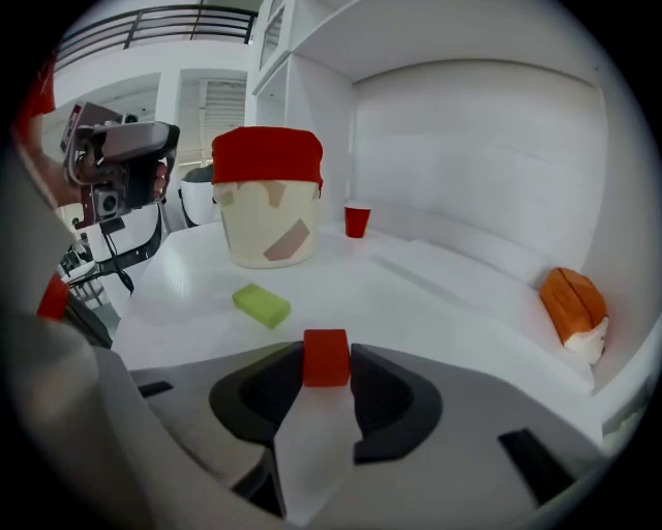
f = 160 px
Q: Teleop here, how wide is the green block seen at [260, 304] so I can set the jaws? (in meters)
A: around 0.033 metres
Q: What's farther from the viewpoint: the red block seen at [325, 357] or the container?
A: the container
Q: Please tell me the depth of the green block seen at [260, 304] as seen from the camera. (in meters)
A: around 0.146 metres
